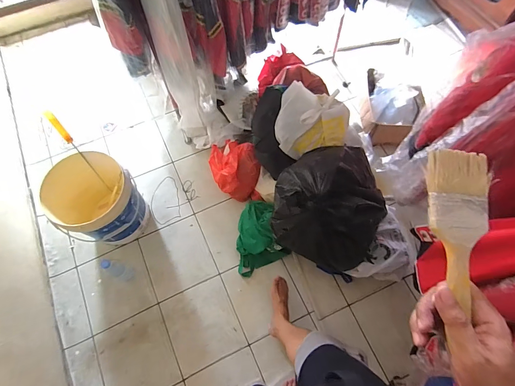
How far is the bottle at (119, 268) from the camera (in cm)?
121.8
